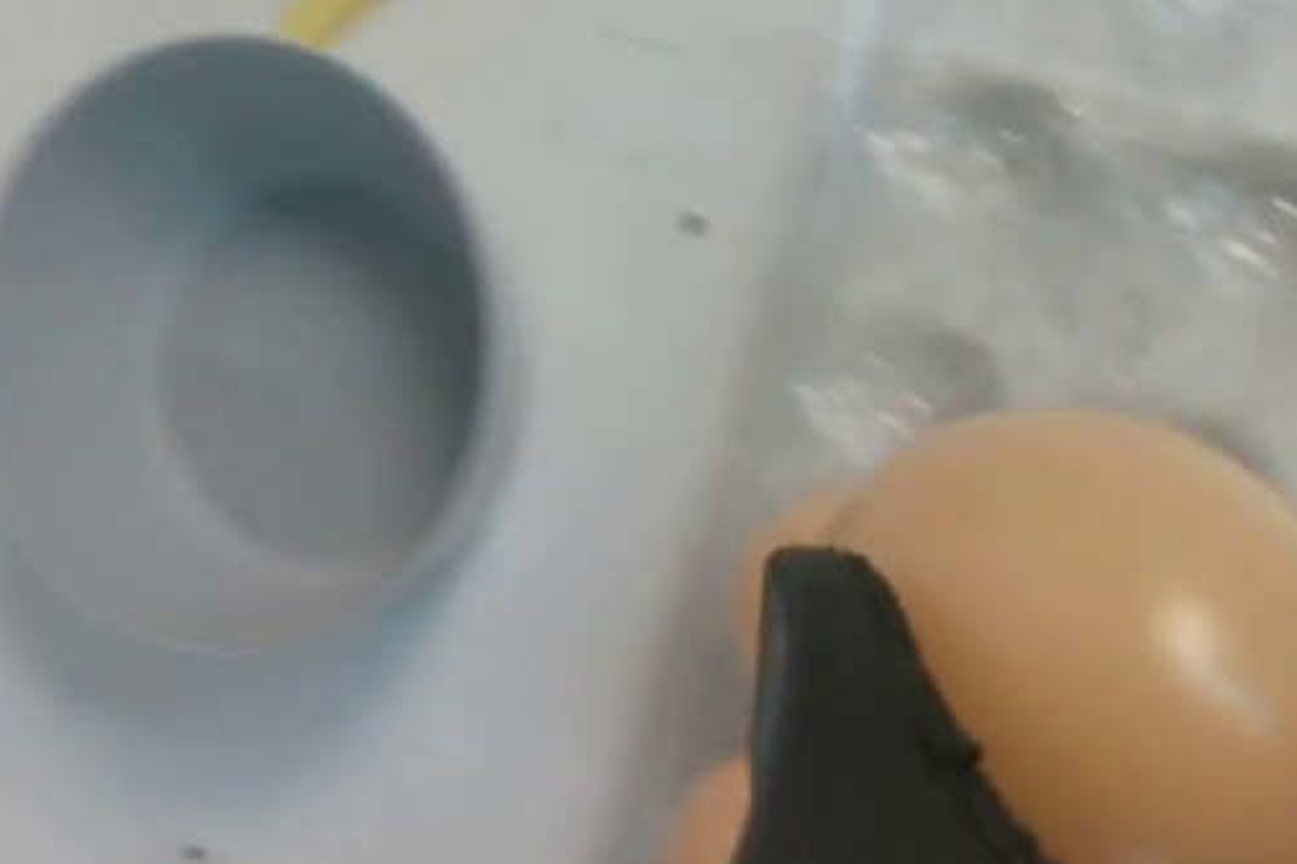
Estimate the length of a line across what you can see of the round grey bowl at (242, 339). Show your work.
True size ≈ 12.4 cm
Edges: (182, 45), (289, 640)
Size in pixels = √((289 − 182)² + (640 − 45)²) = 605 px
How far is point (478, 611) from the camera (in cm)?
32.8
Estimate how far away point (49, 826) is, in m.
0.363
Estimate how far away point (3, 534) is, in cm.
37.7
